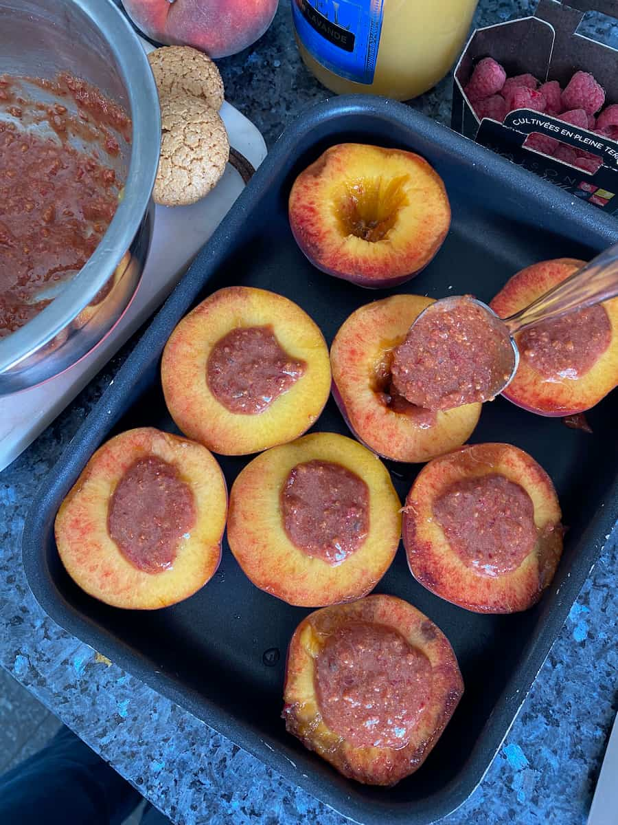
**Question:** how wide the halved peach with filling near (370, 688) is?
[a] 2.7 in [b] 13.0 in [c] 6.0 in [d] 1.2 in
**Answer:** a

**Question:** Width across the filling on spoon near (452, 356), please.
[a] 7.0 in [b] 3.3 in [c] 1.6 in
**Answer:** c

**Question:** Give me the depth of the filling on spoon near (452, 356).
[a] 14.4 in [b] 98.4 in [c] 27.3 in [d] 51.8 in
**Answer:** a

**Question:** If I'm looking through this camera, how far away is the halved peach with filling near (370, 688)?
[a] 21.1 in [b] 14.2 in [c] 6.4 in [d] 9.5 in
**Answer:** b

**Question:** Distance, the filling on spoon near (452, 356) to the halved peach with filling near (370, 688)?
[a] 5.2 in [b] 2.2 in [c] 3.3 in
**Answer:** a

